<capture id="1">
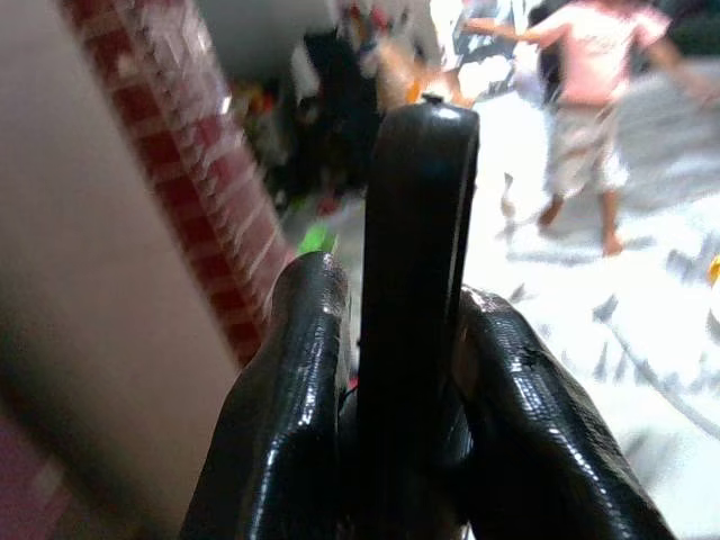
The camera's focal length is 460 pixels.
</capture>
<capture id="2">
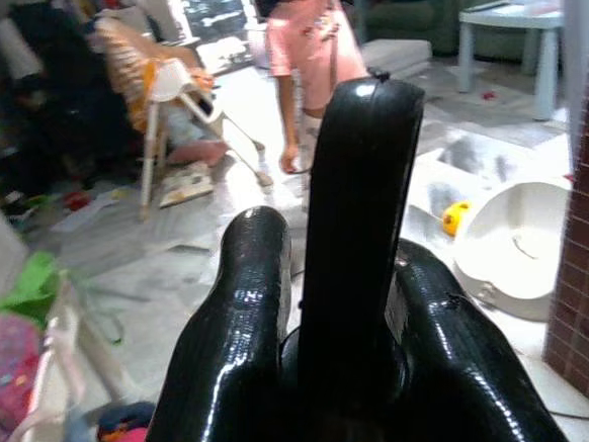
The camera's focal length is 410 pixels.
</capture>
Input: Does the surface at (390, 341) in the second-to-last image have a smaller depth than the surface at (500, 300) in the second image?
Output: yes
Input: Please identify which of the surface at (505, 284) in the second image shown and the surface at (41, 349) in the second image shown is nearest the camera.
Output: surface at (41, 349) in the second image shown
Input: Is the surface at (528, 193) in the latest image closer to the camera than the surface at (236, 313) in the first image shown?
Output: no
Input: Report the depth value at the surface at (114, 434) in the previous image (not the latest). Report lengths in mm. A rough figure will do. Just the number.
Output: 797
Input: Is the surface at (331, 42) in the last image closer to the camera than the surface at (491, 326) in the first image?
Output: no
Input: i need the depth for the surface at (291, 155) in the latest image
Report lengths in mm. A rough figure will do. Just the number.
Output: 1147
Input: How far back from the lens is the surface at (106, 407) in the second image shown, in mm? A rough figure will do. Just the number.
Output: 1088
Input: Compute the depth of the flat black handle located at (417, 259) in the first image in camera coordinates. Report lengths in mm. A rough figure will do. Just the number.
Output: 61
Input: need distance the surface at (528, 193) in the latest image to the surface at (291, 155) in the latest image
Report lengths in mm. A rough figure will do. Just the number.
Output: 666
